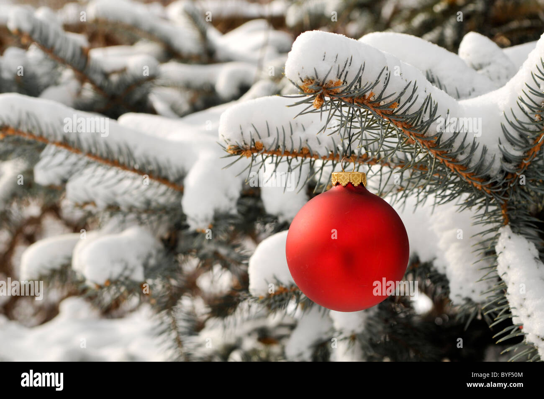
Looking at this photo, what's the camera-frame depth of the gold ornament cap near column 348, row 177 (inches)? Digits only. 13.1
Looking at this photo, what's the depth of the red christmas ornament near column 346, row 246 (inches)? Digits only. 12.2
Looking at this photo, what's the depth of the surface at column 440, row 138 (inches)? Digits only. 12.9
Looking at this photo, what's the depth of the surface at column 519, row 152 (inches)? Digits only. 13.7
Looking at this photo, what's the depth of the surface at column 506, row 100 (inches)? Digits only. 13.7
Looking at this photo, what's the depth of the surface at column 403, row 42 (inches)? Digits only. 16.6
